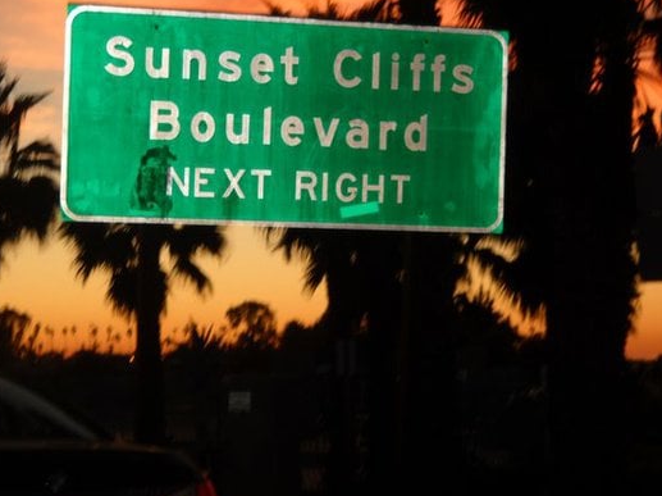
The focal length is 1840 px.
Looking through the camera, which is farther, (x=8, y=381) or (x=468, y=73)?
(x=468, y=73)

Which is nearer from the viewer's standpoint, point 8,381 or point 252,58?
point 8,381

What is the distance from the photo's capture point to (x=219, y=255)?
3942 cm

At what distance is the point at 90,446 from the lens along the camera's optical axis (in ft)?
22.7

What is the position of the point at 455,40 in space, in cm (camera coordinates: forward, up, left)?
(1346, 152, -91)

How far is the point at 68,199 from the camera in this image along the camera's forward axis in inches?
504

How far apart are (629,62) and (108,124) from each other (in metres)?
5.39

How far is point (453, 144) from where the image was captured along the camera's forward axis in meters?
13.5

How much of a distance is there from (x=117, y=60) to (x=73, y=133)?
60cm

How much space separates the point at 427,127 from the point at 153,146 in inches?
79.1

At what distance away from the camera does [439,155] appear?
13504mm

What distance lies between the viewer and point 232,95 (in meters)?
13.1

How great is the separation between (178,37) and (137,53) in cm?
32

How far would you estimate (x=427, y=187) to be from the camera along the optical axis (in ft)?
44.2

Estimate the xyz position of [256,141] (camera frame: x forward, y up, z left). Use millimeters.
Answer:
(13150, 760, 531)

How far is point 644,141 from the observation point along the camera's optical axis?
21148mm

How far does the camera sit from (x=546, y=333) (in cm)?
1555

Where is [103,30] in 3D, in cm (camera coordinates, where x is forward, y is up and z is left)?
(1285, 152, 159)

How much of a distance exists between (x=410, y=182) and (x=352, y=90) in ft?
2.61

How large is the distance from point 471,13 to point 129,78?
473cm

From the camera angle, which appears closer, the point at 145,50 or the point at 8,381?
the point at 8,381
